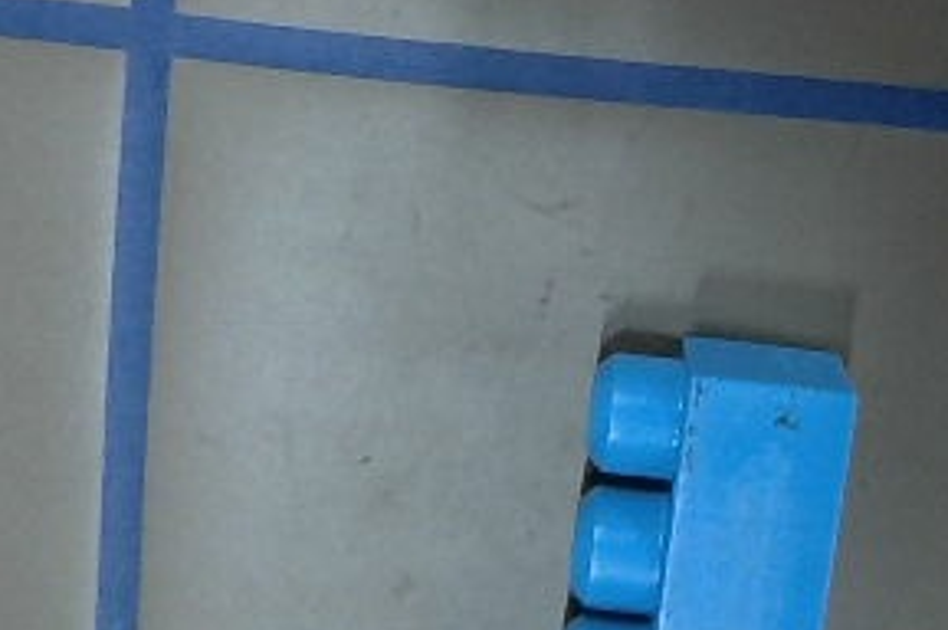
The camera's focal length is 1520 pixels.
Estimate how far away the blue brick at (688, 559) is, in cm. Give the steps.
Physical size: about 5.7 cm
Endpoints: (576, 545), (826, 578)
Apparent size = sqrt((826 - 576)^2 + (578 - 545)^2) = 252 px
Distance from the camera = focal length * physical size / apparent size = 1520 * 5.7 / 252 = 34.4 cm
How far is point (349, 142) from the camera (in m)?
0.35
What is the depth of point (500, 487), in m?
0.36
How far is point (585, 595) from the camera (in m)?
0.35
